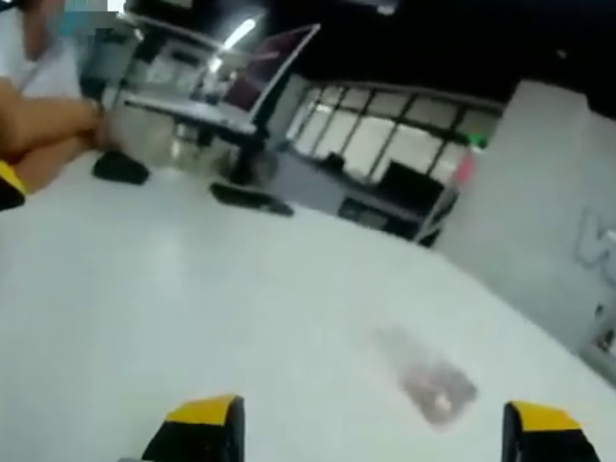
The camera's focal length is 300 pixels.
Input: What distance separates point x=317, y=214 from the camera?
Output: 74.6 cm.
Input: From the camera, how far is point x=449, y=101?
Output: 358.3 cm.
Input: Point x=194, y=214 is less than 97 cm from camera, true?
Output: Yes.
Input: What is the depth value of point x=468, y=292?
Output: 68.4 cm.
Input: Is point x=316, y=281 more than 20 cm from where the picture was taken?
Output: Yes.
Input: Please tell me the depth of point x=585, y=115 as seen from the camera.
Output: 167.6 cm.
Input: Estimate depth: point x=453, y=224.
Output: 254.6 cm.
